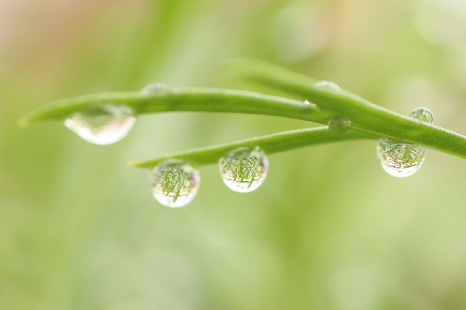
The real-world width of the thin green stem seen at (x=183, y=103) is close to 0.1 centimeters.
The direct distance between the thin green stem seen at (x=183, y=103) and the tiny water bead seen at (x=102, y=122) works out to 0.5 centimeters.
